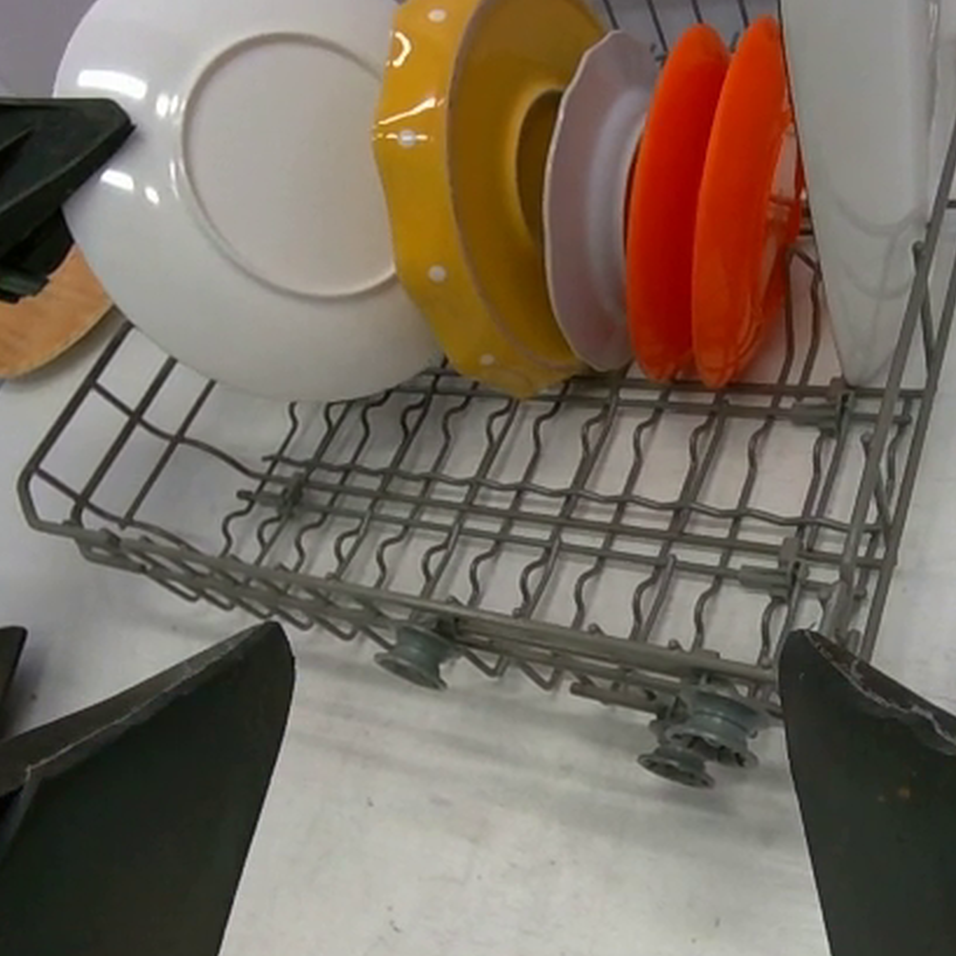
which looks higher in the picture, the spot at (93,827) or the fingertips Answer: The fingertips
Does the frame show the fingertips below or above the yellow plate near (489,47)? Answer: Below
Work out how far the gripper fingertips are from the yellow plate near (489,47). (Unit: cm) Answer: About 30.6 cm
